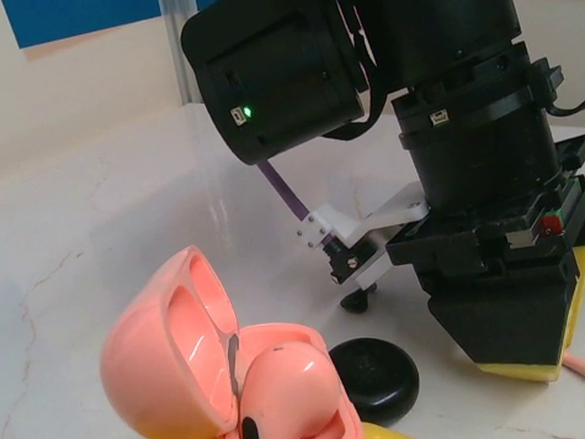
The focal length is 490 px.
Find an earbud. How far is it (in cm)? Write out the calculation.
Location: (290, 400)
Opposite edges: (240, 399), (339, 399)
Size in pixels = 339 - 240 = 99 px
Actual size ~ 1.4 cm
Distance from the camera = focal length * actual size / size in pixels = 490 * 1.4 / 99 = 6.9 cm
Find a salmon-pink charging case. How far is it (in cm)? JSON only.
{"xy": [169, 352], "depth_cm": 5.8}
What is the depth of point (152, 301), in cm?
6.5
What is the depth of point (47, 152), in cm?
62.9
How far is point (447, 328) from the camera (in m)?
0.223
